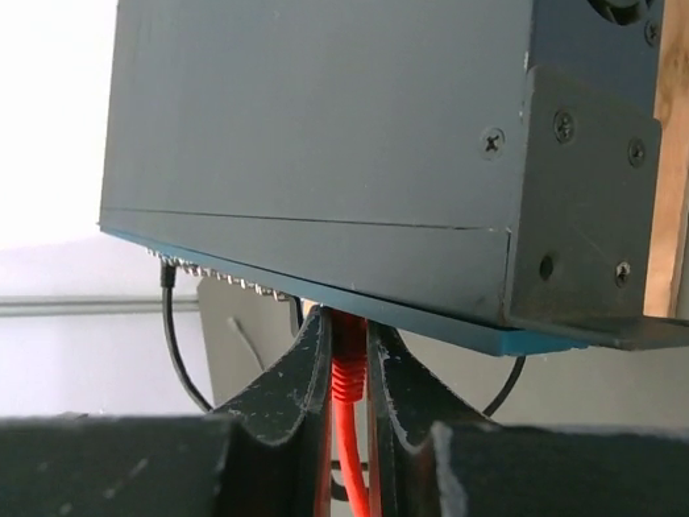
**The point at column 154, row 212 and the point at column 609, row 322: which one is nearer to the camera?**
The point at column 609, row 322 is nearer the lens.

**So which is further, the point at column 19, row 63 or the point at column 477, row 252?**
Looks like the point at column 19, row 63.

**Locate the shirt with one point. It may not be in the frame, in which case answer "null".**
null

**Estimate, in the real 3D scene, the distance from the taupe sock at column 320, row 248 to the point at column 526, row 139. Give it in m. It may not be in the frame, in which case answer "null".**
null

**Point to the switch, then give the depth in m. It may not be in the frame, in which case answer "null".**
column 327, row 96, 0.137 m

